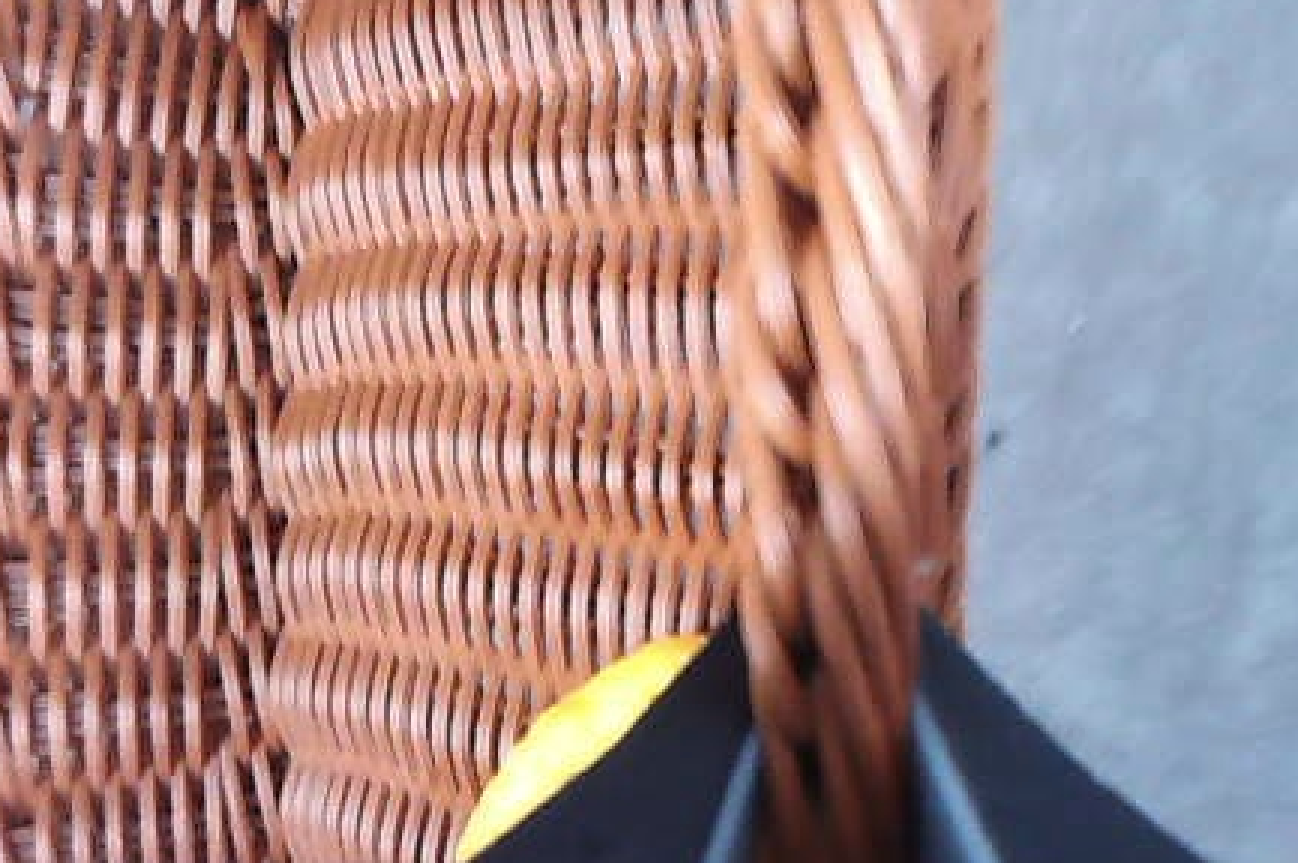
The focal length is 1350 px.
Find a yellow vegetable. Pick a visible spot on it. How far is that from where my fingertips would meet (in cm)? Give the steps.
Where the fingertips would meet: pixel (847, 624), depth ≈ 13.4 cm
Yellow vegetable: pixel (595, 714), depth ≈ 17.0 cm
Ahead = object depth - fingertip depth = 17.0 - 13.4 = 3.6 cm
Right of the fingertips ≈ -3.2 cm
Down from the fingertips ≈ 1.8 cm
Distance = √(ahead² + right² + down²) = √(3.6² + (-3.2)² + 1.8²) = 5.1 cm
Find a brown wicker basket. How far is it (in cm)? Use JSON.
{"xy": [427, 70], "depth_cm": 23.4}
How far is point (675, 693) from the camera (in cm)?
10.5
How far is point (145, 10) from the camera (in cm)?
24.5
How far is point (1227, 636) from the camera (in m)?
0.287
